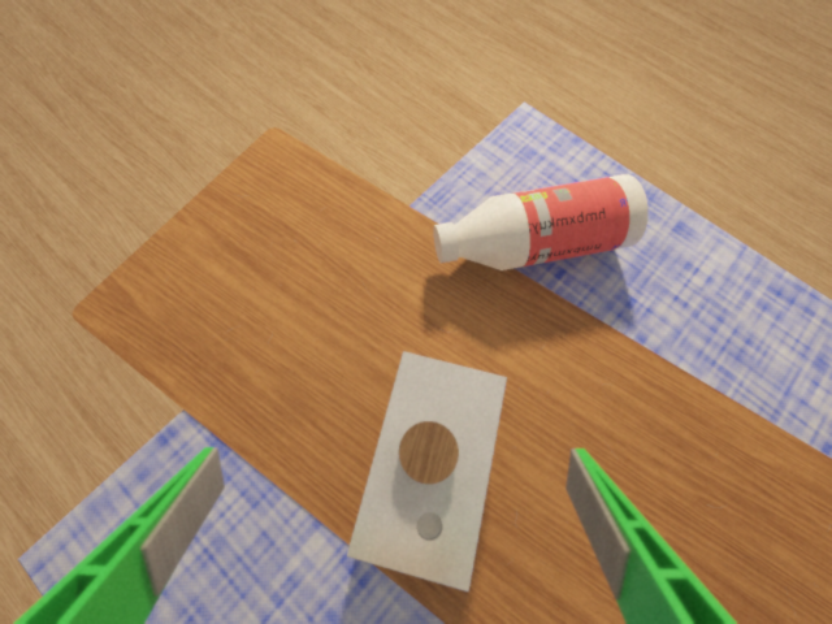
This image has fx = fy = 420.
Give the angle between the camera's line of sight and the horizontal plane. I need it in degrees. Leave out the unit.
68
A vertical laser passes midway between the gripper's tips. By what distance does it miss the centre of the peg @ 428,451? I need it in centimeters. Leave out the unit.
1.9
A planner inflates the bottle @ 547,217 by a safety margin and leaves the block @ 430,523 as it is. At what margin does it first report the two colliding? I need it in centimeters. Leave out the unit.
8.5
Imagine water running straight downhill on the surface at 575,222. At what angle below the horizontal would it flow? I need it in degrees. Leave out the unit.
33
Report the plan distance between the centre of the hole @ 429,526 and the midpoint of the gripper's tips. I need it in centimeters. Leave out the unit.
3.2
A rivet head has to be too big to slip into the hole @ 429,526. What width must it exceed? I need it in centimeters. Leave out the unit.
1.5
